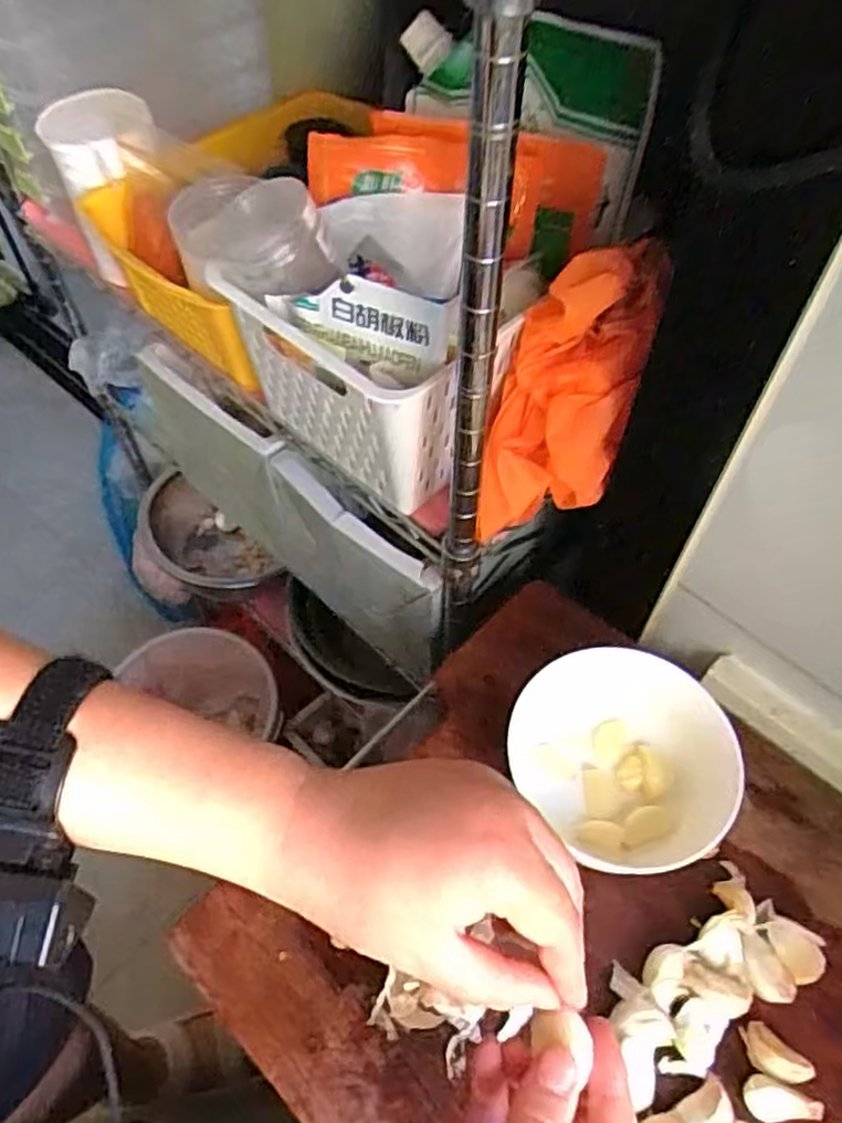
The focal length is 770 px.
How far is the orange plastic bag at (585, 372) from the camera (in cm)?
46.4
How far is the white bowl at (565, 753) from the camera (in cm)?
46.2
